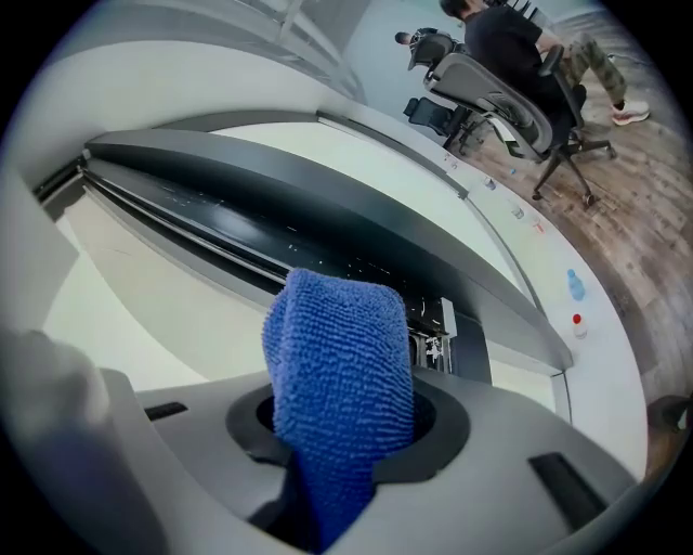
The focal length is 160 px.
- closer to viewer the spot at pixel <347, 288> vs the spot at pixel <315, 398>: the spot at pixel <315, 398>
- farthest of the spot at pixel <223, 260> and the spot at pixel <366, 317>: the spot at pixel <223, 260>
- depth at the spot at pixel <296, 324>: 5.4 cm
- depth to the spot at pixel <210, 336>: 13.4 cm
